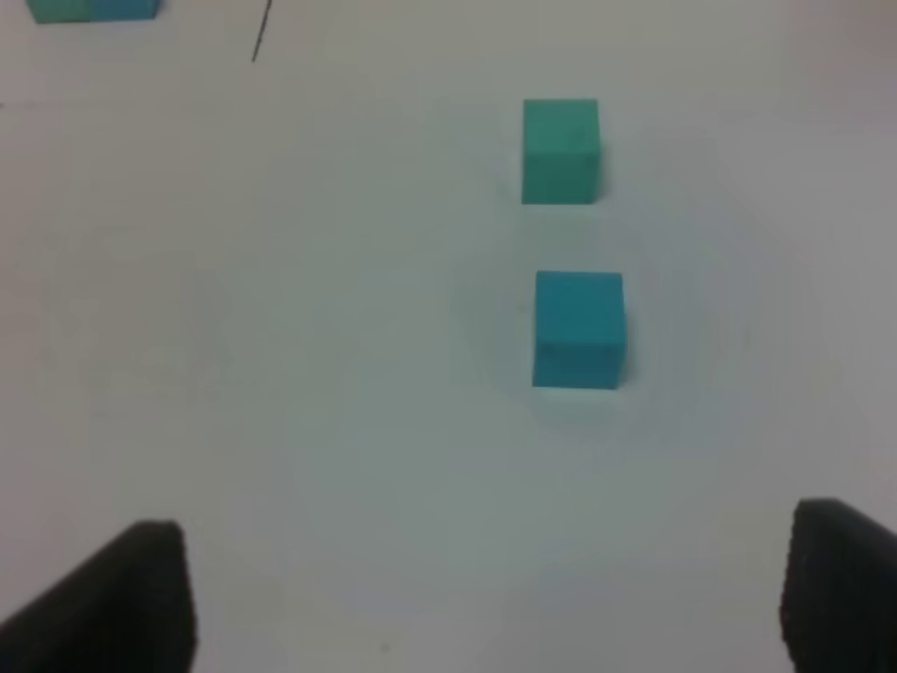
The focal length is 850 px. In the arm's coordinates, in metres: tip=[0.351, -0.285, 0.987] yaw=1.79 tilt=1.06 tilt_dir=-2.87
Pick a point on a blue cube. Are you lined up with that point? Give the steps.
Blue cube: pixel (578, 330)
Where the gripper would land, going straight down: below the picture
Error right in the picture ≈ 0.047 m
Error up in the picture ≈ 0.184 m
Picture right, in the arm's axes = (cos(yaw), sin(yaw)) = (cos(1.79), sin(1.79)) = (-0.217, 0.976)
Picture up, in the arm's axes = (-sin(yaw), cos(yaw)) = (-0.976, -0.217)
Move = error right × picture right + error up × picture up = 0.047 × (-0.217, 0.976) + 0.184 × (-0.976, -0.217) = (-0.190, 0.006) m
Target = tip + move = (0.351, -0.285) + (-0.190, 0.006) = (0.161, -0.279) m
Length of the move = √((-0.190)² + 0.006²) = 0.190 m
Lined up (within 0.02 m)? 0.190 ≥ 0.02, so no
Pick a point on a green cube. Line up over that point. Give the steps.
Green cube: pixel (561, 149)
Where the gripper would land, going straight down: below the picture
Error right in the picture ≈ 0.050 m
Error up in the picture ≈ 0.300 m
Picture right, in the arm's axes = (cos(yaw), sin(yaw)) = (cos(1.79), sin(1.79)) = (-0.217, 0.976)
Picture up, in the arm's axes = (-sin(yaw), cos(yaw)) = (-0.976, -0.217)
Move = error right × picture right + error up × picture up = 0.050 × (-0.217, 0.976) + 0.300 × (-0.976, -0.217) = (-0.304, -0.016) m
Target = tip + move = (0.351, -0.285) + (-0.304, -0.016) = (0.047, -0.301) m
Length of the move = √((-0.304)² + (-0.016)²) = 0.304 m
Lined up before the move (within 0.02 m)? 0.304 ≥ 0.02, so no
